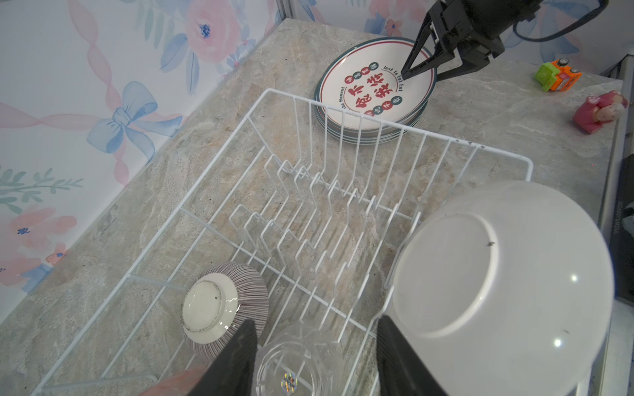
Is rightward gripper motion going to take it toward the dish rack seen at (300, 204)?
No.
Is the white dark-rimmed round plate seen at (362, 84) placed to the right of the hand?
Yes.
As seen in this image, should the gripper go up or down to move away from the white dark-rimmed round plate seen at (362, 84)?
Down.
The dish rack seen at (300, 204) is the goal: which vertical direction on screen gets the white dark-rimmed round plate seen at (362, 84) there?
Down.
